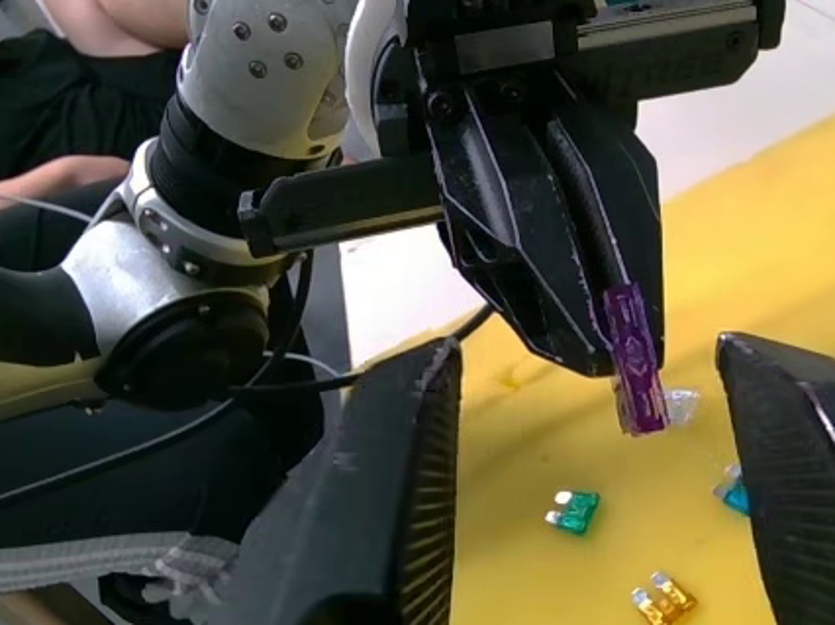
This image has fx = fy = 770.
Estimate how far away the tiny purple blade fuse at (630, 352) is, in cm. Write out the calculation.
True span ≈ 2.0 cm
Edges: (619, 287), (646, 434)
Span in the image = √((646 - 619)² + (434 - 287)²) = 149 px
Depth = focal length · true span / span in the image = 770 · 2.0 / 149 = 10.3 cm
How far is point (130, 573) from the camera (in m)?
0.651
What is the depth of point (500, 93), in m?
0.149
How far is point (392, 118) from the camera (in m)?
0.163
